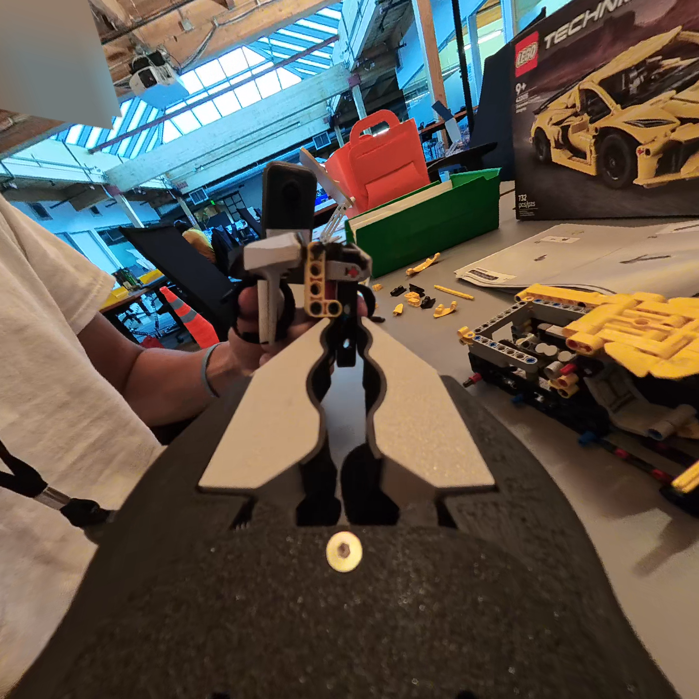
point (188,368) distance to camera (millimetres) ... 358
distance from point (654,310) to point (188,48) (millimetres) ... 5734
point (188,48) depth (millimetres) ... 3771
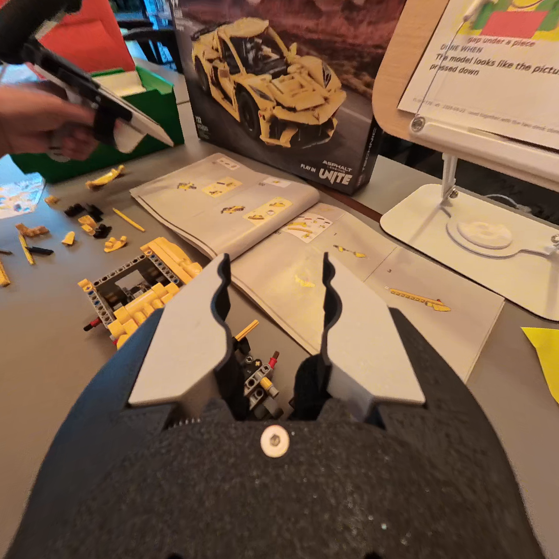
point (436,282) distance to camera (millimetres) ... 271
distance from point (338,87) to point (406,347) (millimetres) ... 349
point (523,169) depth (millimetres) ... 179
